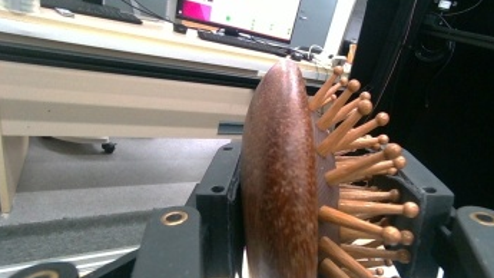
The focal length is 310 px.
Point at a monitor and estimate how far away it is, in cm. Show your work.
Position in the image: (247, 5)
Endpoints: (176, 9), (298, 9)
Size in pixels = 298 − 176 = 122 px
Real size ≈ 62.2 cm
Distance from the camera = focal length × real size / size in pixels = 310 × 62.2 / 122 = 158.0 cm
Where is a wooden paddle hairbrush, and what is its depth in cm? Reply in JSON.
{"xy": [310, 165], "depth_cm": 7.2}
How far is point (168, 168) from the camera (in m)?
1.71
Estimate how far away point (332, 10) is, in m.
4.54
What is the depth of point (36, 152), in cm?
152.9
